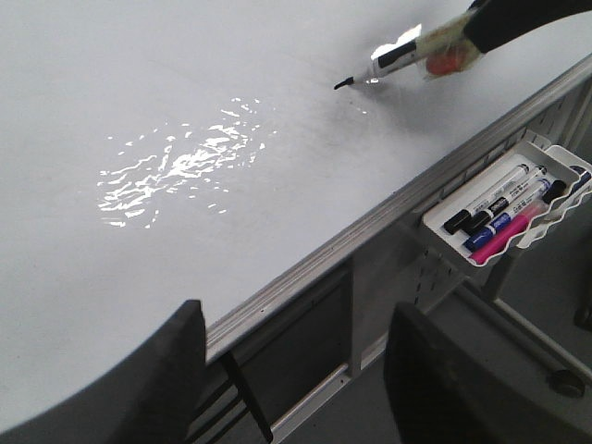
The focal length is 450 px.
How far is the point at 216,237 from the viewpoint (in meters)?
0.303

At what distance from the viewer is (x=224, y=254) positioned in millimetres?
306

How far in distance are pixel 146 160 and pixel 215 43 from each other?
0.087 meters

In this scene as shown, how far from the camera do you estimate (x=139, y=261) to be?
11.09 inches

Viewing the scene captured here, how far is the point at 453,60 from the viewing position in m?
0.297

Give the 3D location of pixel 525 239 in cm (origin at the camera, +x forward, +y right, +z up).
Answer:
(57.2, 28.5, -4.4)

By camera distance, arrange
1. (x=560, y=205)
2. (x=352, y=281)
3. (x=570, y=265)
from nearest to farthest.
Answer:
(x=352, y=281) < (x=560, y=205) < (x=570, y=265)

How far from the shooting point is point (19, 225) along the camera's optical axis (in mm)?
251

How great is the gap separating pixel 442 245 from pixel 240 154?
0.972ft

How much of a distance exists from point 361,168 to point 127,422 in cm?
30.1

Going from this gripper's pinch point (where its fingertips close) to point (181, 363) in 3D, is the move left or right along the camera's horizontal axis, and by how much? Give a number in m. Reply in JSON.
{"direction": "left", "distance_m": 0.022}

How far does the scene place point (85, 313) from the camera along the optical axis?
0.268 metres

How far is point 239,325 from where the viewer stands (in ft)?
1.016

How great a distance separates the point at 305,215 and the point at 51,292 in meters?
0.167

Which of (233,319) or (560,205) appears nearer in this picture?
(233,319)

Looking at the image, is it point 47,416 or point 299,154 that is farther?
point 299,154

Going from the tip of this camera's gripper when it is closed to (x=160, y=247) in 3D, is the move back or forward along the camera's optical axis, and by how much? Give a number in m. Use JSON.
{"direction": "forward", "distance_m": 0.171}

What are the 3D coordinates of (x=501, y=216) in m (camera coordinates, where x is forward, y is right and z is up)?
(0.525, 0.235, -0.015)

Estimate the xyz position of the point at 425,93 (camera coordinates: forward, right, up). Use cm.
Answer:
(37.2, 10.5, 8.9)

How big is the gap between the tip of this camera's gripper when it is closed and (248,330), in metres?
0.205

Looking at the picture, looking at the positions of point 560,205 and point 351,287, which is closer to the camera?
point 351,287

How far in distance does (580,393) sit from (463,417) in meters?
1.204

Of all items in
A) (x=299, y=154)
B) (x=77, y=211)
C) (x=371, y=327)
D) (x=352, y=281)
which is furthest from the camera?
(x=371, y=327)

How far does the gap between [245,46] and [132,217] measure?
13.3 cm

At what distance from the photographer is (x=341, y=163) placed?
34.3 cm

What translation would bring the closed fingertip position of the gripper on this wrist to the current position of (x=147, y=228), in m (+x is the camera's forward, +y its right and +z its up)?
(0.167, -0.092, 0.018)

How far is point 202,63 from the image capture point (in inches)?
11.50
